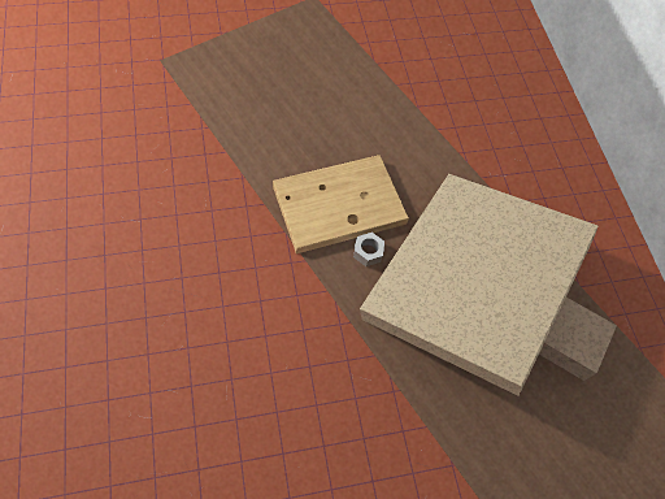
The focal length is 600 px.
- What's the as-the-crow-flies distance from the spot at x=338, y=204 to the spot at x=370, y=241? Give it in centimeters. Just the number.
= 4.7
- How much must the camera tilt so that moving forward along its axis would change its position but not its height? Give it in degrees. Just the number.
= 62
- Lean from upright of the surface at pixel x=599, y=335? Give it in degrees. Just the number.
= 90
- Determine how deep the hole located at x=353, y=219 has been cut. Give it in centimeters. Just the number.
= 0.7
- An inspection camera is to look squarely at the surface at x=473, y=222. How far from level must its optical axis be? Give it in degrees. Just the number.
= 75
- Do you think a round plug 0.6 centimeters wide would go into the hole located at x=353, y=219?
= Yes
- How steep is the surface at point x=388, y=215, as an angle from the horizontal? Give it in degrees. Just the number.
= 1
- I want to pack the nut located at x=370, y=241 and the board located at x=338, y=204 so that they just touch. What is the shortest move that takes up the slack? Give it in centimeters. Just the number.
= 0.5
